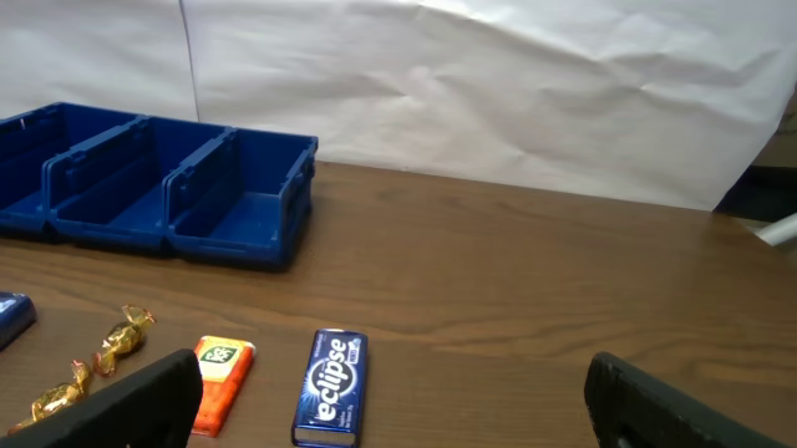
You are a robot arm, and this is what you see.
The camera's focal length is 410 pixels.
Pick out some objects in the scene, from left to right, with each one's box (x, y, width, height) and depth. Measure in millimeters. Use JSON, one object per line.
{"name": "blue plastic bin", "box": [0, 103, 134, 130], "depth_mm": 412}
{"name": "gold wrapped candy", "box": [9, 360, 82, 74], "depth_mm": 237}
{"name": "blue plastic bin", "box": [45, 116, 179, 134], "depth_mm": 399}
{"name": "gold wrapped candy", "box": [93, 305, 63, 72], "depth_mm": 277}
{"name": "blue plastic bin", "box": [166, 128, 152, 137], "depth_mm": 487}
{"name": "blue eclipse gum pack", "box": [291, 330, 76, 118], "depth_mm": 236}

